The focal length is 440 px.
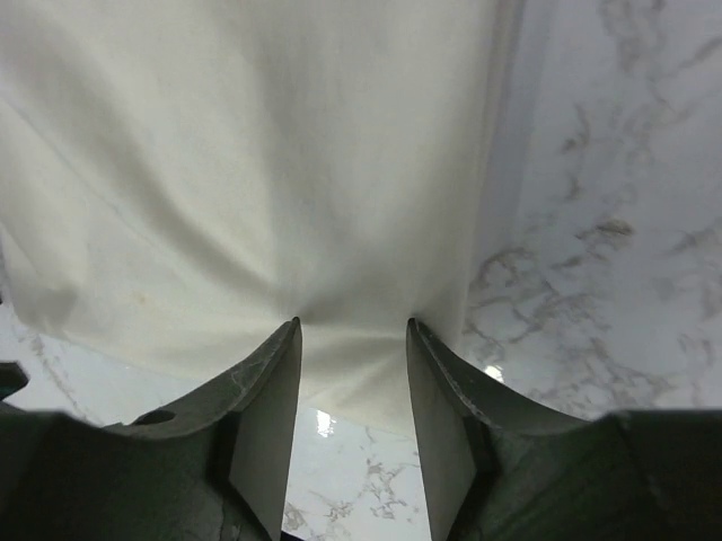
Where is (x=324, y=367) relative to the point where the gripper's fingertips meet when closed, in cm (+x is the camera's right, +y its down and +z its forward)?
(-1.2, 1.8, 2.9)

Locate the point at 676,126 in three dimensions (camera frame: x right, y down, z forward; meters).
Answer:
(0.074, -0.034, 0.101)

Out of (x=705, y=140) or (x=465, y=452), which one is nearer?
(x=465, y=452)

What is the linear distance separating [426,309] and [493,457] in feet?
0.317

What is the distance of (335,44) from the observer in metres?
0.119

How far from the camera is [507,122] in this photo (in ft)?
0.373

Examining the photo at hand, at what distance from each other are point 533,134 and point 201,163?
4.25 inches

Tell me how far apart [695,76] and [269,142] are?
0.368ft

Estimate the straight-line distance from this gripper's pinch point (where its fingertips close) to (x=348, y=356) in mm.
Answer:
26

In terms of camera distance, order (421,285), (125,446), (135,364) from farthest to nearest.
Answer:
(135,364), (421,285), (125,446)

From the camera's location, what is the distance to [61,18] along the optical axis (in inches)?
5.71

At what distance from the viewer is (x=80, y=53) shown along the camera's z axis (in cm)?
14.9

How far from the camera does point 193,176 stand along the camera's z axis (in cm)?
15.7

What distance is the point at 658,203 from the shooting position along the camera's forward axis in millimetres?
110

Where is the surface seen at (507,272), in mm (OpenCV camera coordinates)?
(45, 0, 133)

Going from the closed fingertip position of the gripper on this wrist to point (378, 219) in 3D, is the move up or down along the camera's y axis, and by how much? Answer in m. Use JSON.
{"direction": "up", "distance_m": 0.037}

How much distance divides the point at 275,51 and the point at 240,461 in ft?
0.357

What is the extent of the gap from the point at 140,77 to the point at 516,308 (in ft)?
0.471

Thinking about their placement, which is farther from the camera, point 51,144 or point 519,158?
point 51,144

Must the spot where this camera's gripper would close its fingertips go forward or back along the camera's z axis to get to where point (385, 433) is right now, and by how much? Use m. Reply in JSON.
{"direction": "forward", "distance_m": 0.037}

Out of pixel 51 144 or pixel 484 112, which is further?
pixel 51 144

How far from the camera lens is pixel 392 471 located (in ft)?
0.647

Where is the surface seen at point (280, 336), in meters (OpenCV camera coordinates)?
(-0.023, 0.019, 0.128)

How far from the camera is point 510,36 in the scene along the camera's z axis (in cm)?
10.4

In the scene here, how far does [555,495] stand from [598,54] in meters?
0.098

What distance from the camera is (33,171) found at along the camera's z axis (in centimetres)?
18.7

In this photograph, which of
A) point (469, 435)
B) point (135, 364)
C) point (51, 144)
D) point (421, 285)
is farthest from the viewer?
point (135, 364)
